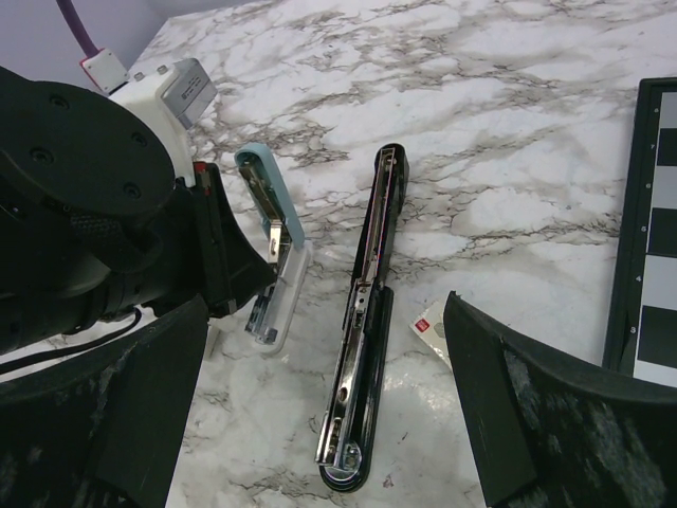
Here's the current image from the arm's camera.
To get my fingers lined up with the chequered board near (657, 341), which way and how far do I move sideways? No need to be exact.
right: 0.19 meters
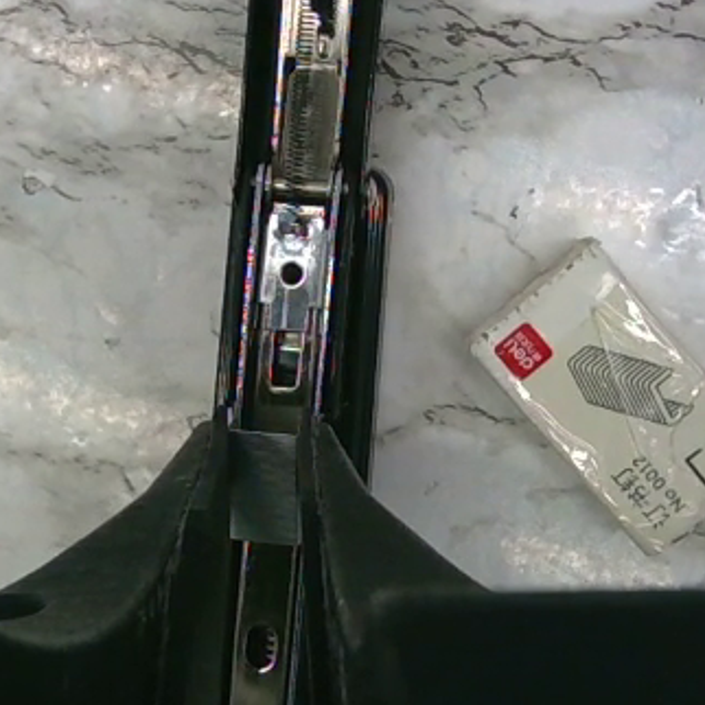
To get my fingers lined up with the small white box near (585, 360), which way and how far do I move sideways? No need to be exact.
right: 0.06 meters
